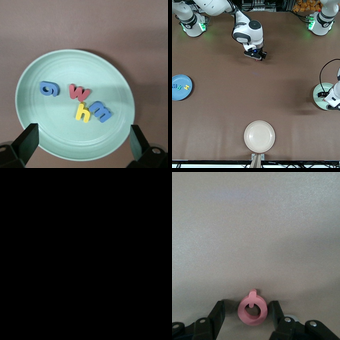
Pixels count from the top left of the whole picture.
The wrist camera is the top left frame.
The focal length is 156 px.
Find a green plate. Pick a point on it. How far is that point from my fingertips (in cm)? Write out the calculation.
Where the fingertips would meet: at (84, 132), depth ≈ 16.4 cm
Green plate: at (69, 61), depth ≈ 25.3 cm
Forward = object depth − fingertip depth = 25.3 − 16.4 = 8.9 cm
Right of the fingertips ≈ -3.0 cm
Down from the fingertips ≈ -8.2 cm
Distance = √(forward² + right² + down²) = √(8.9² + (-3.0)² + (-8.2)²) = 12.5 cm
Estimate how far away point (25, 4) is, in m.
0.248
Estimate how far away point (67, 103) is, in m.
0.277
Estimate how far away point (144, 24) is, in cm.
23.3
